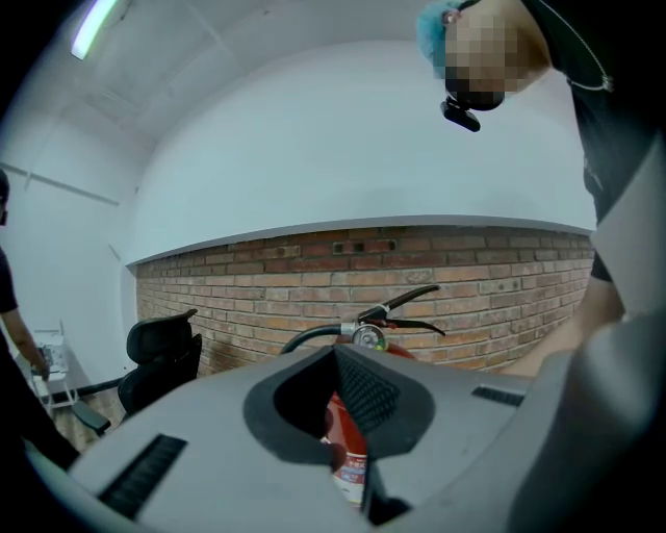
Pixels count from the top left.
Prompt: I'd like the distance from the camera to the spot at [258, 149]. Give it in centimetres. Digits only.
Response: 53.0

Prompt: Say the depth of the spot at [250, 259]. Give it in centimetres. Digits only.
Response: 67.5

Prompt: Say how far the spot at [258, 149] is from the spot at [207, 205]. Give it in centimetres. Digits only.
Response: 33.7

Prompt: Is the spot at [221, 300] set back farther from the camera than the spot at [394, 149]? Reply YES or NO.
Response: YES

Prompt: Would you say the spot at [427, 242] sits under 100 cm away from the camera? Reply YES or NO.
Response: YES

